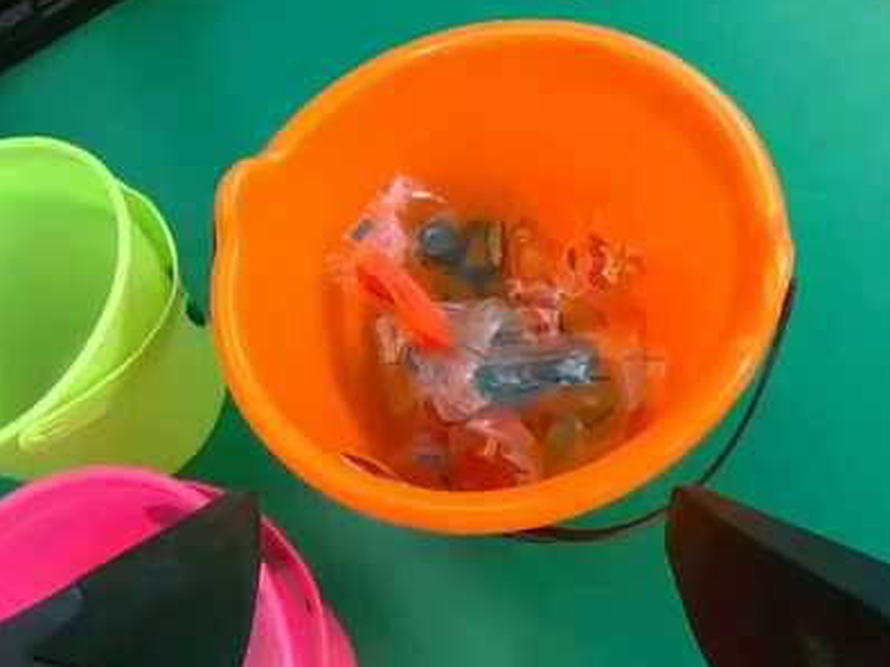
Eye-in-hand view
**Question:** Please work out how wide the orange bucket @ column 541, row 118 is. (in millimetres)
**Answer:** 162 millimetres or so.

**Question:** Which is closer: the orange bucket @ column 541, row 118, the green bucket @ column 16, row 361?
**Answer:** That's the orange bucket.

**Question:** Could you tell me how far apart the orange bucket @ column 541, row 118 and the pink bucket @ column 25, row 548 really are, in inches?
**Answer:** Around 9.3 inches, point to point.

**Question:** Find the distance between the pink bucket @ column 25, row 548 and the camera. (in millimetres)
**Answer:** Maybe 256 millimetres.

